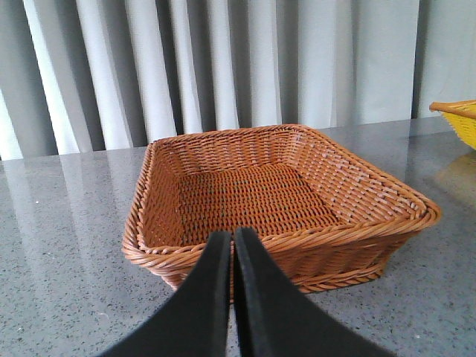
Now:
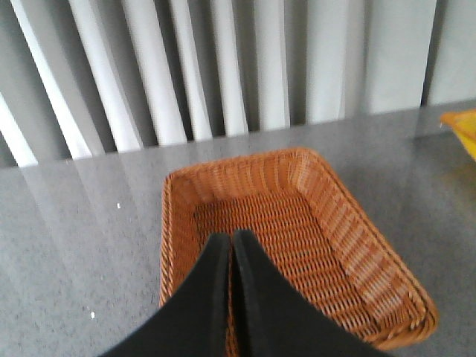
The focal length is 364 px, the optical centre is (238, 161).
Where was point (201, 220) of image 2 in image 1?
[186, 186]
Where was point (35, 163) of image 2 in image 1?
[20, 157]
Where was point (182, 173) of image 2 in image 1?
[168, 141]
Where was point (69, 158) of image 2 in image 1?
[56, 154]
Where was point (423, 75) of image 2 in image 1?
[412, 84]
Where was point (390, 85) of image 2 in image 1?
[380, 95]
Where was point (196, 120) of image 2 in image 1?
[189, 121]
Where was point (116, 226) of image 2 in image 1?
[94, 196]
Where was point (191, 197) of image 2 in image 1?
[176, 167]
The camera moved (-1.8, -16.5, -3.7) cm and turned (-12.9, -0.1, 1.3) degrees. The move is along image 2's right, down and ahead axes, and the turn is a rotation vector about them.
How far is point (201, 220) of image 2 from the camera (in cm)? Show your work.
Match in image 1: (186, 186)
Lens distortion: small
With the camera's turn undone = (186, 186) rotated by (12.9, 0.1, -1.3) degrees = (186, 105)
Disparity in y = 105 - 220 = -115 px
Pixels from centre = 105 - 161 = -56 px
Depth = (focal length × move down - pixels from centre × move ahead) / disparity = (364 × (-16.5) - (-56) × (-3.7)) / (-115) = (-6006 - 207.2) / (-115) = -6213.2 / (-115) = 54.0 cm
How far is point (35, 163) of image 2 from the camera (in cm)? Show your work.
Match in image 1: (20, 157)
Lens distortion: small
With the camera's turn undone = (20, 157) rotated by (12.9, 0.1, -1.3) degrees = (14, 79)
Disparity in y = 79 - 163 = -84 px
Pixels from centre = 79 - 161 = -82 px
Depth = (focal length × move down - pixels from centre × move ahead) / disparity = (364 × (-16.5) - (-82) × (-3.7)) / (-84) = (-6006 - 303.4) / (-84) = -6309.4 / (-84) = 75.1 cm
